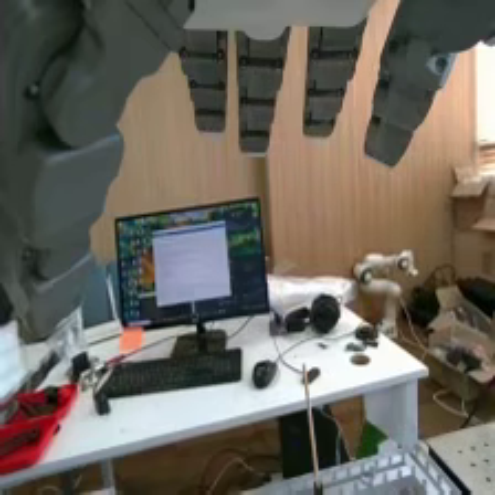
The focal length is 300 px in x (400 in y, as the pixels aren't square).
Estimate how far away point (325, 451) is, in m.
1.105
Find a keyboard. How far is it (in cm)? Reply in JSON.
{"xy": [226, 367], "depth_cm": 95.2}
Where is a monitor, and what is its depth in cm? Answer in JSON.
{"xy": [197, 266], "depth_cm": 111.0}
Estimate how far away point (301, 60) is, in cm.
269.2
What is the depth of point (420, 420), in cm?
190.9
